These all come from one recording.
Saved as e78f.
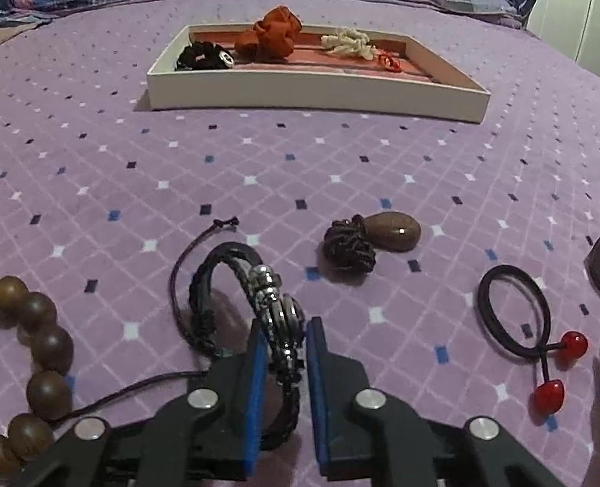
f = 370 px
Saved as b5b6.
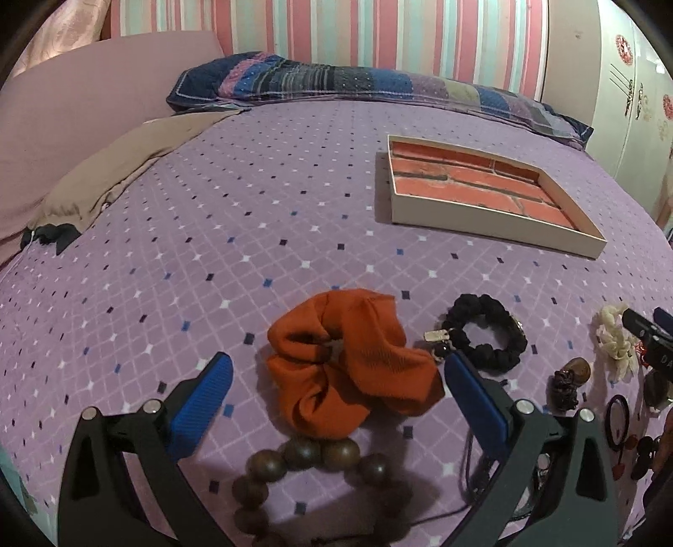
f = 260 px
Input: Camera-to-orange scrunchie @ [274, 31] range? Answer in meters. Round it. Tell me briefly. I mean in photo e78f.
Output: Approximately 0.39 m.
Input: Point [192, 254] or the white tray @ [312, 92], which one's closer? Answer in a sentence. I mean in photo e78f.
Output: Point [192, 254] sits closer.
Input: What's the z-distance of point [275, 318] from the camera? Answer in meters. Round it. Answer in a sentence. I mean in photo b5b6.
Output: I'd say 0.18 m.
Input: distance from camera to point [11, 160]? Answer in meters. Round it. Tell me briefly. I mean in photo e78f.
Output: 0.22 m or so.
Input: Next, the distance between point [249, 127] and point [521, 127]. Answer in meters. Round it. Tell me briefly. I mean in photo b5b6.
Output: Just about 1.19 m.
